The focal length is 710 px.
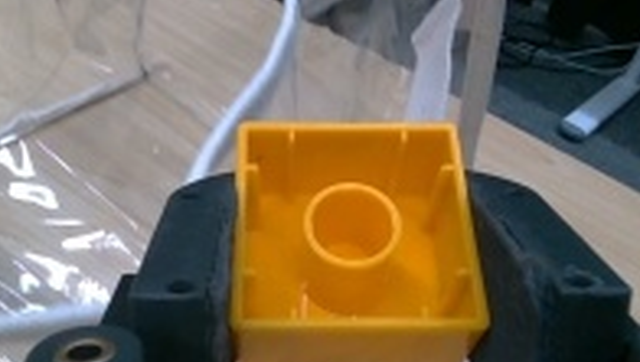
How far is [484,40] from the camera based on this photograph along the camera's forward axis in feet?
0.857

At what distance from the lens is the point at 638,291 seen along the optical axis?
1.303 ft

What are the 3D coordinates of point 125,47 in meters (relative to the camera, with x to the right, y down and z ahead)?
(-0.121, -0.083, 0.435)

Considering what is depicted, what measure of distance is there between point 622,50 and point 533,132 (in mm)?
510

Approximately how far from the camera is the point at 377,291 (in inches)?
3.84

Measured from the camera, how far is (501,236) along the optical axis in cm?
8.4

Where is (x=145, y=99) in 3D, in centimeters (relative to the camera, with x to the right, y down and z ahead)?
(-11.2, -5.2, 45.1)

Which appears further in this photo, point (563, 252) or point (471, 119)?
point (471, 119)

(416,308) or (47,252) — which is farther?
(47,252)

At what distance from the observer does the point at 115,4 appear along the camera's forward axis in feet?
1.328

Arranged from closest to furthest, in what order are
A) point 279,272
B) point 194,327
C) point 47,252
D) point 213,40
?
point 194,327 < point 279,272 < point 47,252 < point 213,40

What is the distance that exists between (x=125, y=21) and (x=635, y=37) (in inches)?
76.19

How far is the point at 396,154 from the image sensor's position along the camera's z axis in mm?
103

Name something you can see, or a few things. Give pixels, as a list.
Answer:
- orange brick [351, 246]
- clear bag [4, 99]

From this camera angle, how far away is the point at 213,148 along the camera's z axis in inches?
5.88

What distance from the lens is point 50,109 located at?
1.377ft

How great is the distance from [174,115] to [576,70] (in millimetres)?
1798

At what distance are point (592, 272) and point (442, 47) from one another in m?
0.180
